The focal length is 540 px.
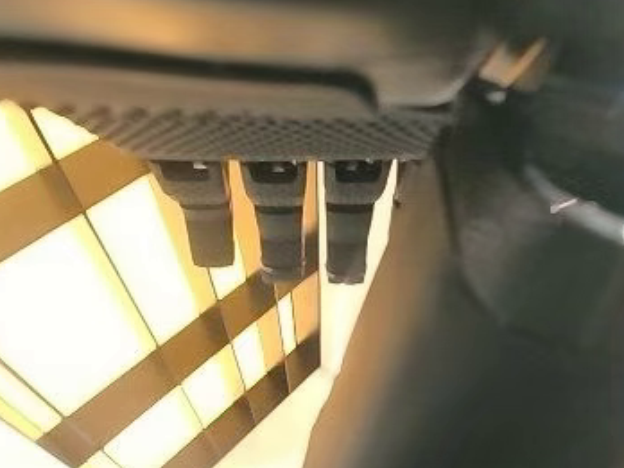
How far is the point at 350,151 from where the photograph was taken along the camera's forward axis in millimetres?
76

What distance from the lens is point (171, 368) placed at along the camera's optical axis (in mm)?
1253

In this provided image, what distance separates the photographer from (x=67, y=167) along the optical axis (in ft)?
2.821

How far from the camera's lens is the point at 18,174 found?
0.819m

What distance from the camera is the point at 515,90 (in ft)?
0.184

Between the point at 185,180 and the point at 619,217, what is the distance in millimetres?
88

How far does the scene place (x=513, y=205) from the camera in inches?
2.04

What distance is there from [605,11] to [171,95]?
44 millimetres

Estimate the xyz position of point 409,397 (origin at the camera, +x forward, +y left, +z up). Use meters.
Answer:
(0.059, -0.011, -0.018)

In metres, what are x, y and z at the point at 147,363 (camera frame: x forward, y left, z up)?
(1.259, 0.379, -0.301)

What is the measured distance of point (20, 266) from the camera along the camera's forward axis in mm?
871

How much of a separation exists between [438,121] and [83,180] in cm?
88.3

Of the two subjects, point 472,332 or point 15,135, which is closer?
point 472,332

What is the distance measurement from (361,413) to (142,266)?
1050 millimetres

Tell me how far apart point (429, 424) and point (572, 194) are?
0.028 metres

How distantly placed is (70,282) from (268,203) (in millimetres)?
929

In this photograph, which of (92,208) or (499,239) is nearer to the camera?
(499,239)

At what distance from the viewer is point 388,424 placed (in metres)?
0.061

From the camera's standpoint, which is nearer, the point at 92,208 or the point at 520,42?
the point at 520,42

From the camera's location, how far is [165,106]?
0.067 metres

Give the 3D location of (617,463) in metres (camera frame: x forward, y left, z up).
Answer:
(0.056, -0.034, -0.025)
